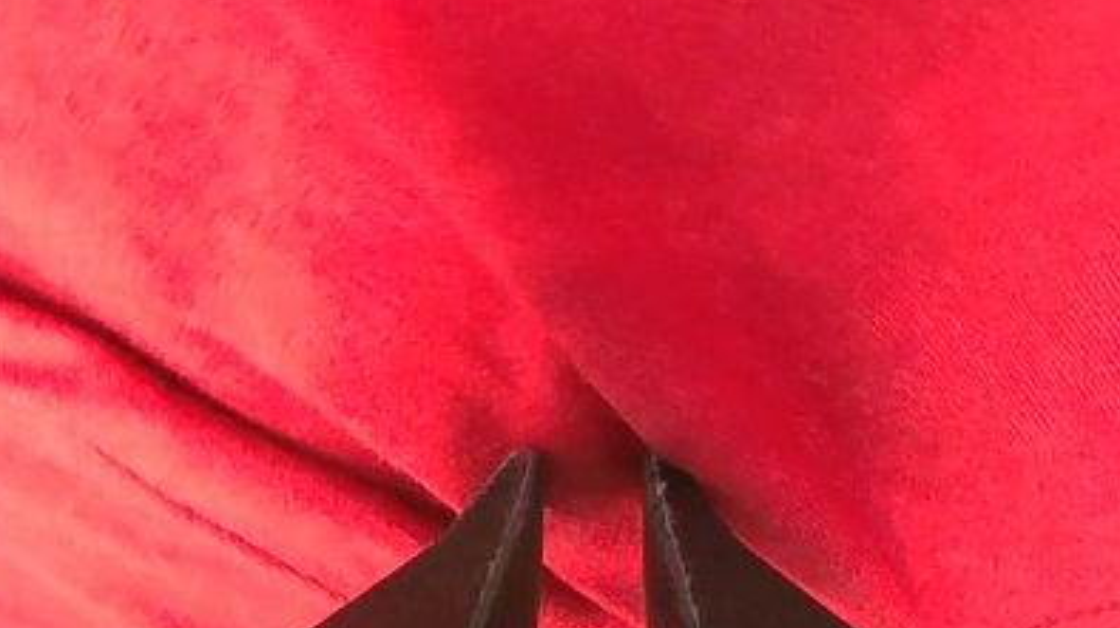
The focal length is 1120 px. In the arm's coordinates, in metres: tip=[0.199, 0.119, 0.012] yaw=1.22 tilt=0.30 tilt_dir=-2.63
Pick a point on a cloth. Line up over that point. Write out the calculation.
Cloth: at (686, 9)
Where the gripper would land: (590, 474)
Error right in the picture ≈ 0.010 m
Error up in the picture ≈ 0.065 m
Picture right, in the arm's axes = (cos(yaw), sin(yaw)) = (cos(1.22), sin(1.22)) = (0.344, 0.939)
Picture up, in the arm's axes = (-sin(yaw), cos(yaw)) = (-0.939, 0.344)
Move = error right × picture right + error up × picture up = 0.010 × (0.344, 0.939) + 0.065 × (-0.939, 0.344) = (-0.058, 0.032) m
Goal = tip + move = (0.199, 0.119) + (-0.058, 0.032) = (0.141, 0.151) m
Length of the move = √((-0.058)² + 0.032²) = 0.066 m
Lined up already (within 0.02 m)? 0.066 ≥ 0.02, so no
